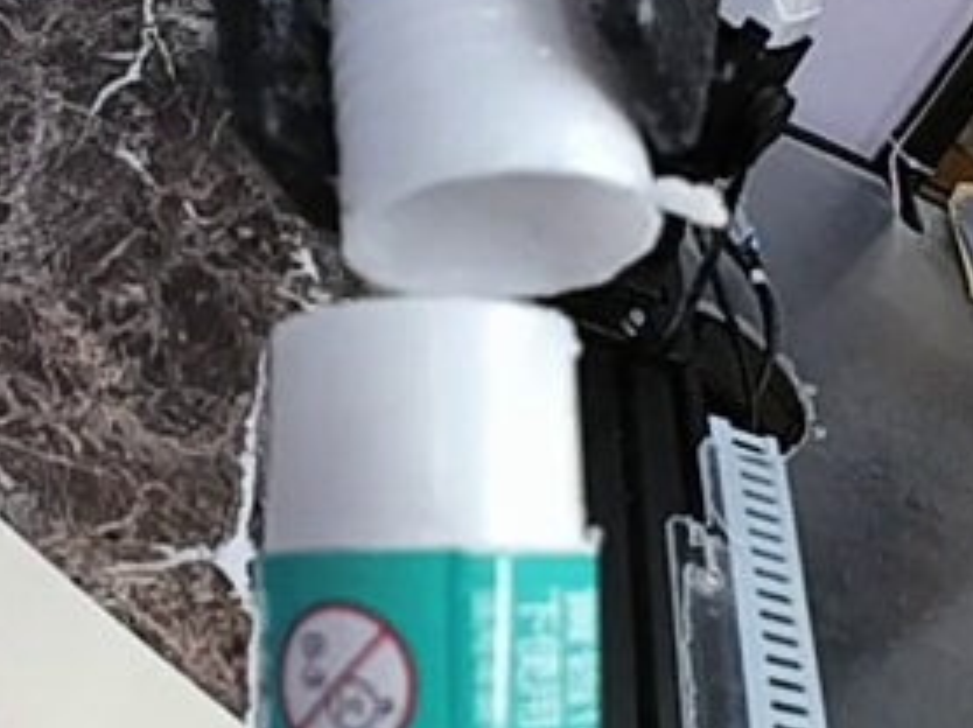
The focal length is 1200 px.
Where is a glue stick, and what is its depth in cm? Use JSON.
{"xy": [428, 565], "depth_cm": 7.1}
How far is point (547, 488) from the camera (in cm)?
7.5
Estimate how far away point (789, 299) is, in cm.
64.9
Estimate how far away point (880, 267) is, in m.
0.721
